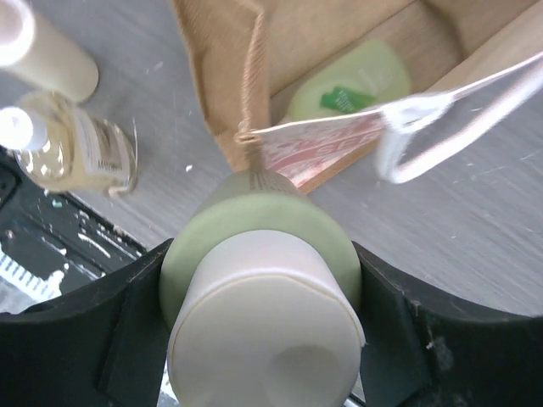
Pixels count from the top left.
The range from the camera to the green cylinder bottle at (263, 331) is 0.08 m.
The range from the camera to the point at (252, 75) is 0.17 m.
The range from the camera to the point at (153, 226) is 0.43 m.
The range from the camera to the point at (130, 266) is 0.11 m.
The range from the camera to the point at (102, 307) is 0.08 m.
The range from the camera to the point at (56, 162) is 0.28 m.
